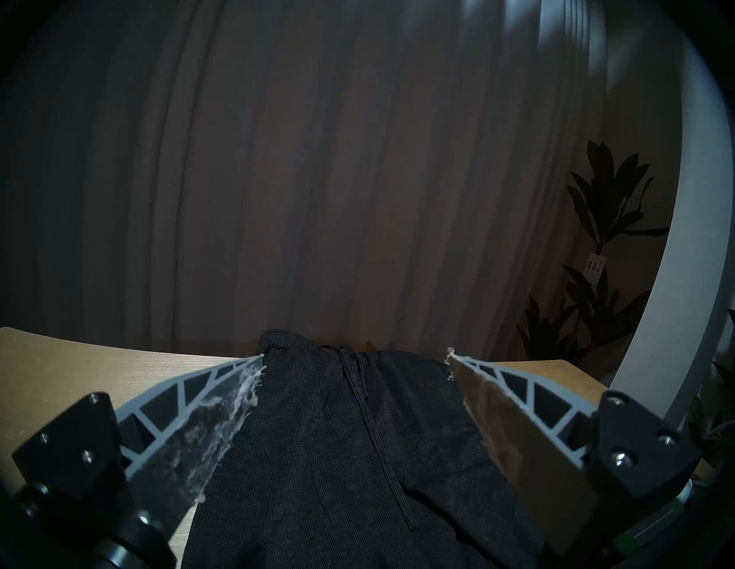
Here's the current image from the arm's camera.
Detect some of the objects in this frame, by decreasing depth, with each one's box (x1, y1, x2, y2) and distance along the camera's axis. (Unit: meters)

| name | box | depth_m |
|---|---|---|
| green leafy plant | [517, 294, 582, 361] | 1.222 |
| green leafy plant | [563, 266, 650, 358] | 1.100 |
| white tag | [583, 253, 606, 285] | 1.074 |
| green leafy plant | [567, 141, 669, 255] | 1.043 |
| gray curtain | [0, 0, 606, 359] | 0.868 |

